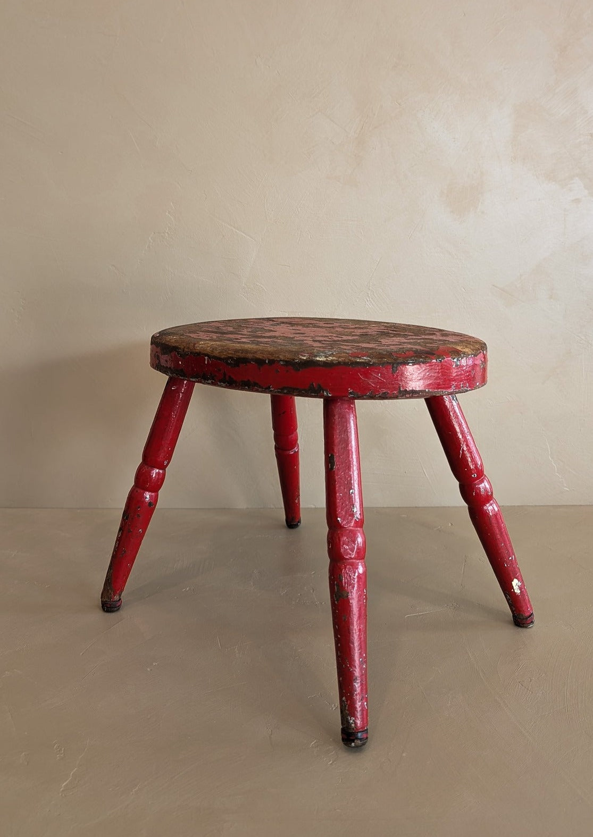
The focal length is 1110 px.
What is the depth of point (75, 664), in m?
0.925
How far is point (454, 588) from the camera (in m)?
1.092
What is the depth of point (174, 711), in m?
0.866
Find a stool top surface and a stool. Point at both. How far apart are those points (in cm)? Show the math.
Stool top surface: at (322, 357), depth ≈ 83.1 cm
Stool: at (339, 387), depth ≈ 83.1 cm
Gap in the image plane ≈ 2.6 cm
Depth gap = 83.1 - 83.1 = 0.0 cm
Total distance = √(gap in the image plane² + depth gap²) = √(2.6² + 0.0²) = 2.6 cm
